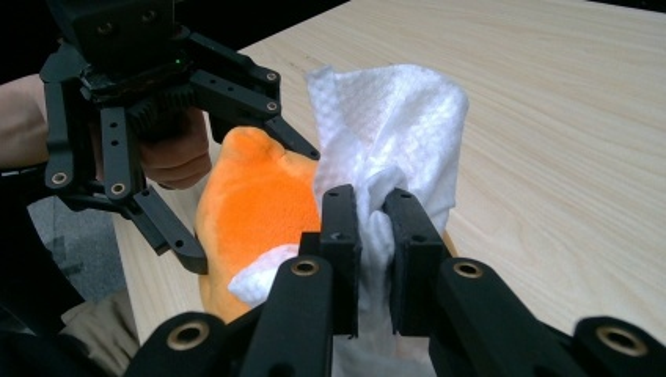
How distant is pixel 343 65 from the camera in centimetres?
43.5

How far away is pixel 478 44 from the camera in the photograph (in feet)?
1.332

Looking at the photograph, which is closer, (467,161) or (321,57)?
(467,161)

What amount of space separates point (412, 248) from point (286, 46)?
49.7 centimetres

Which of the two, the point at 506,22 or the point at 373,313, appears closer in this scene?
the point at 373,313

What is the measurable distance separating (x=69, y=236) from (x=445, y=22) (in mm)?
1437

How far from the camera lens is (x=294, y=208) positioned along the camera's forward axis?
114mm

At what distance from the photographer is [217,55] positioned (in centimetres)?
18.8

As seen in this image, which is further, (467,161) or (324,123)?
(467,161)

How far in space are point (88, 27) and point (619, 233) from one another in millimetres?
311

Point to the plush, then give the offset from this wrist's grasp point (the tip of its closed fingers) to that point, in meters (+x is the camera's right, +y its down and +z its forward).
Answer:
[252, 200], offset (-0.037, -0.002, 0.005)

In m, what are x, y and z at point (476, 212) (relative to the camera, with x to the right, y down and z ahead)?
(0.104, 0.018, 0.246)

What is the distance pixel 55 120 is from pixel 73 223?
1.461 m

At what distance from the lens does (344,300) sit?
7.5 cm

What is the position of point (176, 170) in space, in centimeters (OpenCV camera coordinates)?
(-9.7, -1.1, 21.2)

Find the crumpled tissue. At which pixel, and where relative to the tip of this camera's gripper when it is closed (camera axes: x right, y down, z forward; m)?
(393, 117), offset (0.010, -0.028, -0.008)

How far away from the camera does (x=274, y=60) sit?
48.2cm

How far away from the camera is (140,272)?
10.44 inches

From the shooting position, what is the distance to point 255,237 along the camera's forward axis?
0.357 feet
